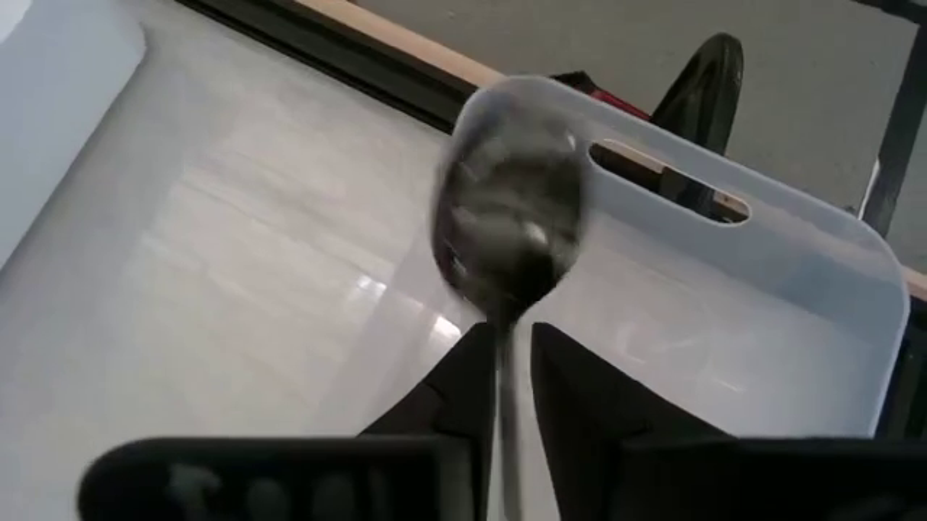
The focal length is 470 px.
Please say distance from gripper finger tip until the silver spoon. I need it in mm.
~38 millimetres.
